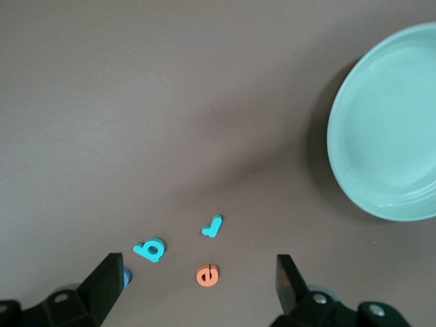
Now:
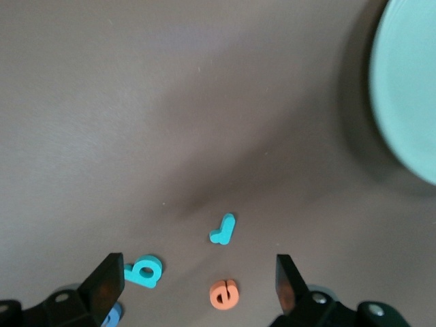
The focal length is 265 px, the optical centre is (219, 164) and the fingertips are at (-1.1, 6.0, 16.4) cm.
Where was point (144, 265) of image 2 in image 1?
[152, 244]
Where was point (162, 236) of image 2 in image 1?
[167, 225]
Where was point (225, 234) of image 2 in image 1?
[213, 230]
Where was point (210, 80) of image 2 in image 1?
[215, 119]
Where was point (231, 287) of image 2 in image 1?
[213, 270]
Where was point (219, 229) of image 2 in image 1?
[209, 225]
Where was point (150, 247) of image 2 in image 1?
[157, 232]
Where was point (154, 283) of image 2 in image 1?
[157, 258]
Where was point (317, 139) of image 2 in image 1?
[288, 170]
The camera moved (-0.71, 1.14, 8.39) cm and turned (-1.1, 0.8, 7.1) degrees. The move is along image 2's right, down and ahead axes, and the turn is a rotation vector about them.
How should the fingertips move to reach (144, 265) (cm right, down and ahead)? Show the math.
Match in image 1: (152, 244)
Lens distortion: small
With the camera's turn undone = (152, 244) rotated by (1.1, -0.8, -7.1) degrees = (159, 247)
Parallax in y = 247 - 265 = -18 px
Pixels from centre = 247 - 164 = 83 px
Depth = (focal length · move down - pixels from centre · move ahead) / parallax = (265 · 1.14 - 83 · 8.39) / (-18) = (302.1 - 696.37) / (-18) = -394.27 / (-18) = 21.9 cm
Right of the camera = (x - centre x) · depth / focal length = (144 - 219) · 21.9 / 265 = -6.2 cm
Down from the camera = (y - centre y) · depth / focal length = (265 - 164) · 21.9 / 265 = 8.3 cm
From the fingertips = (right, down, depth) - fingertips = (-6.2, 8.3, 21.9) - (-1.1, 6.0, 16.4) = (-5.1, 2.3, 5.5) cm
Between the fingers? no
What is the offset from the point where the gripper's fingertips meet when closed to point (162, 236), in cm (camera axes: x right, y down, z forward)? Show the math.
Match in image 1: (167, 225)
Lens distortion: small
With the camera's turn undone = (167, 225) rotated by (1.1, -0.8, -7.1) degrees = (171, 226)
Parallax in y = 226 - 236 = -10 px
Pixels from centre = 226 - 164 = 62 px
Depth = (focal length · move down - pixels from centre · move ahead) / parallax = (265 · 1.14 - 62 · 8.39) / (-10) = (302.1 - 520.18) / (-10) = -218.08 / (-10) = 21.8 cm
Right of the camera = (x - centre x) · depth / focal length = (162 - 219) · 21.8 / 265 = -4.7 cm
Down from the camera = (y - centre y) · depth / focal length = (236 - 164) · 21.8 / 265 = 5.9 cm
From the fingertips = (right, down, depth) - fingertips = (-4.7, 5.9, 21.8) - (-1.1, 6.0, 16.4) = (-3.6, -0.1, 5.4) cm
Between the fingers? no
